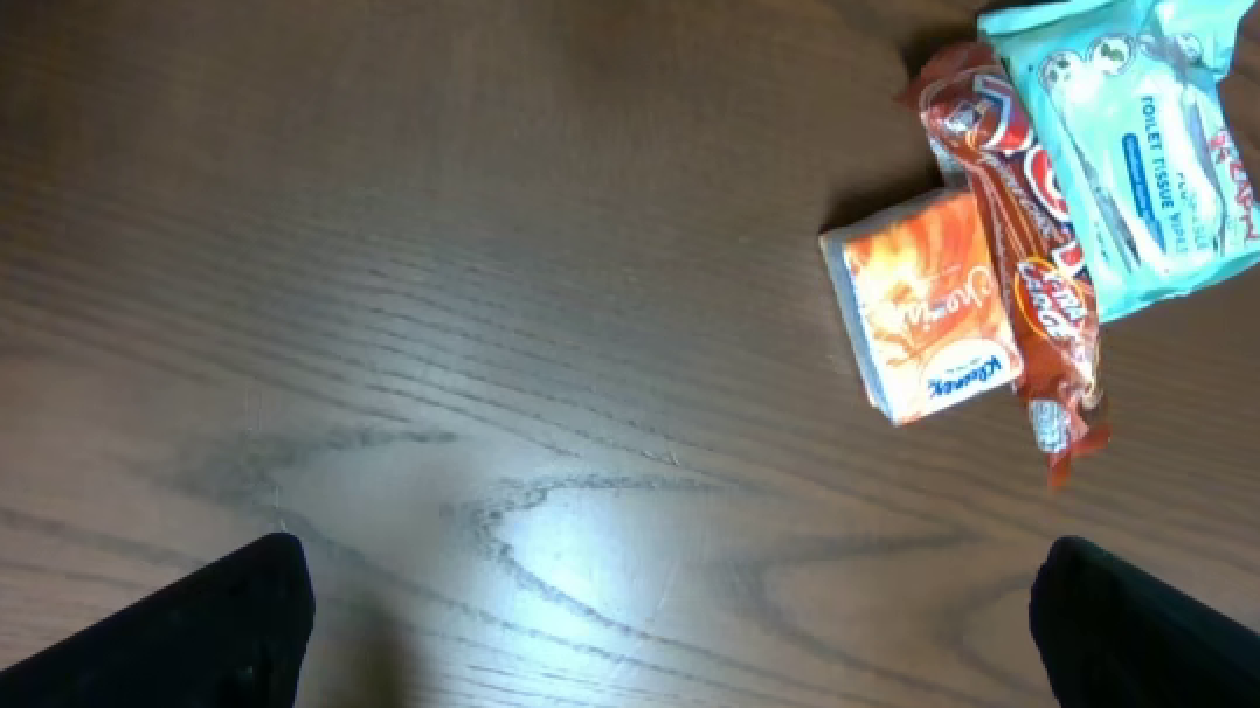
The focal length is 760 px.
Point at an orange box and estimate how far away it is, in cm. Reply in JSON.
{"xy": [910, 258], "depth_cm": 25.9}
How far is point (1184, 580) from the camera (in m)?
0.338
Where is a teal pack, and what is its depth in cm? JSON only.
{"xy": [1118, 52], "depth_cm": 25.1}
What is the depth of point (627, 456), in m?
0.296
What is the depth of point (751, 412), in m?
0.297
